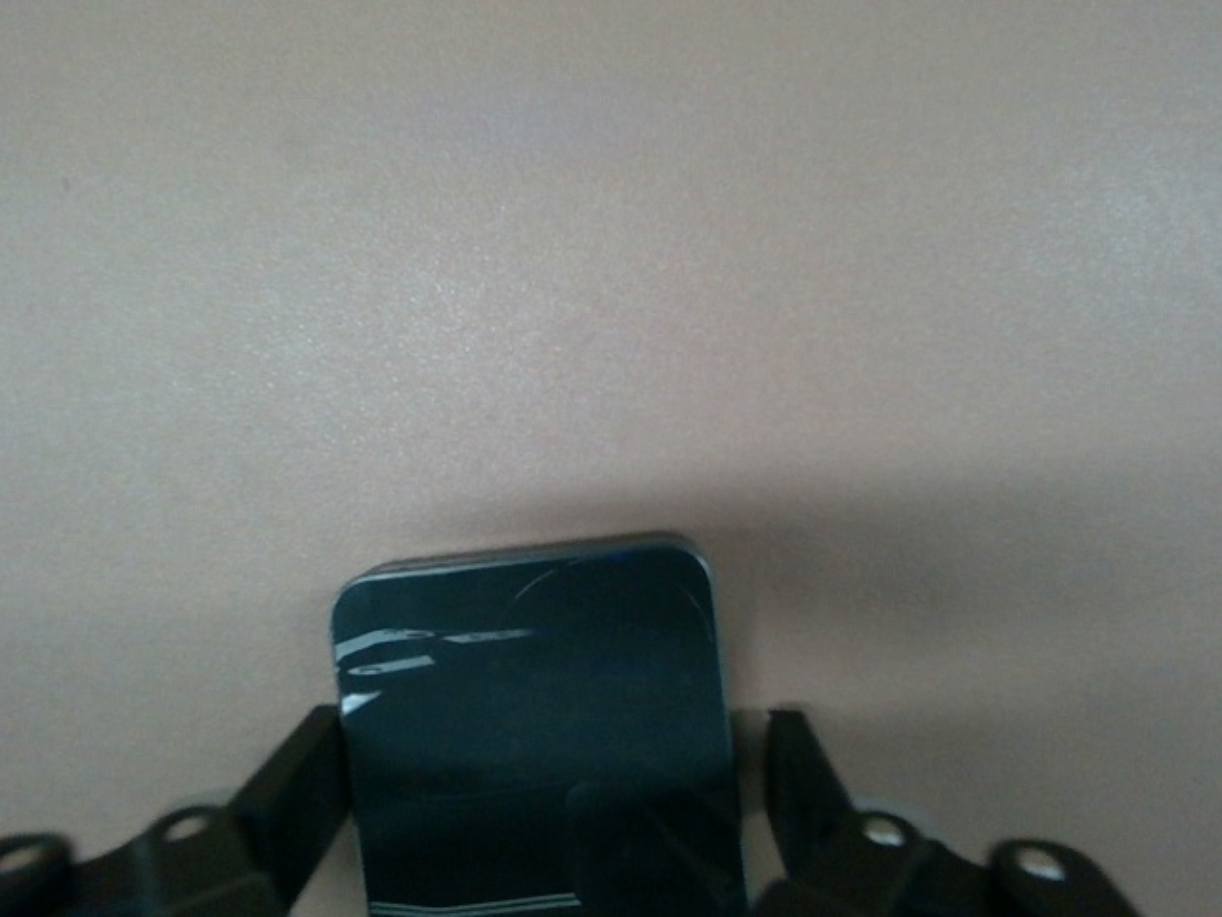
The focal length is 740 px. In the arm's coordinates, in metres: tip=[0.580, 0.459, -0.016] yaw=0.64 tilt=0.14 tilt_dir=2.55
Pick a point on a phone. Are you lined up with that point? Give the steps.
Phone: at (531, 698)
Going straight down, the gripper lands at: (567, 730)
Offset right in the picture ≈ -0.003 m
Offset up in the picture ≈ 0.016 m
Picture right, in the arm's axes = (cos(yaw), sin(yaw)) = (cos(0.64), sin(0.64)) = (0.802, 0.597)
Picture up, in the arm's axes = (-sin(yaw), cos(yaw)) = (-0.597, 0.802)
Move = offset right · picture right + offset up · picture up = -0.003 · (0.802, 0.597) + 0.016 · (-0.597, 0.802) = (-0.012, 0.011) m
Target = tip + move = (0.580, 0.459) + (-0.012, 0.011) = (0.568, 0.470) m
Length of the move = √((-0.012)² + 0.011²) = 0.016 m
Lined up (within 0.02 m)? 0.016 < 0.02, so yes
